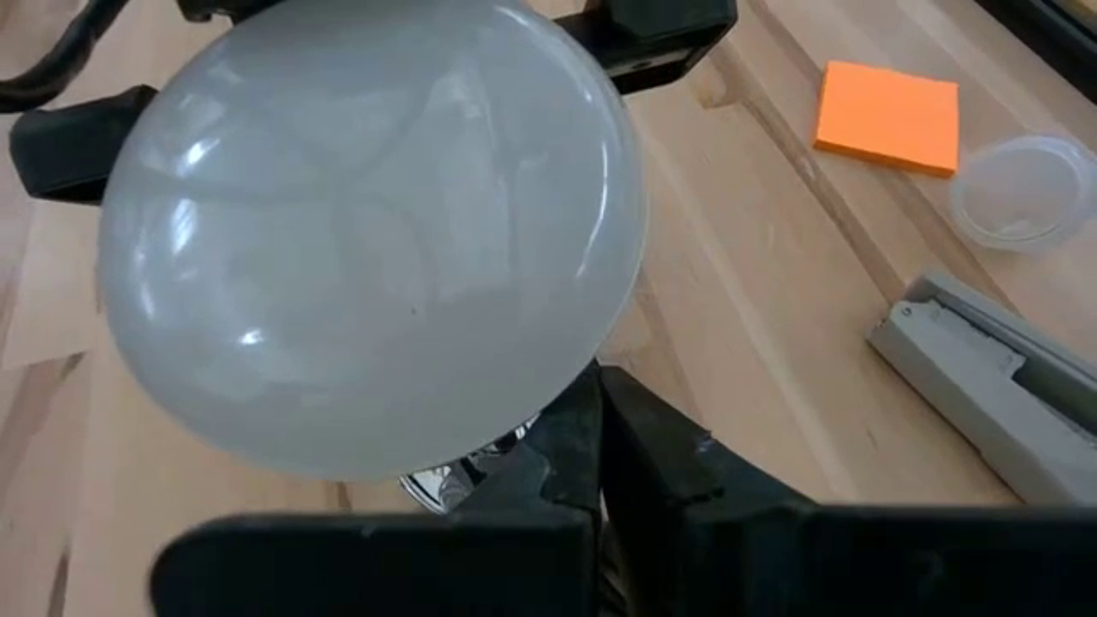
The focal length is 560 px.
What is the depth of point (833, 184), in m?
0.311
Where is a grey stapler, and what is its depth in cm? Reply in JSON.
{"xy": [1000, 377], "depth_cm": 22.5}
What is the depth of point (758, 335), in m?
0.265
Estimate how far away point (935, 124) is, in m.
0.323
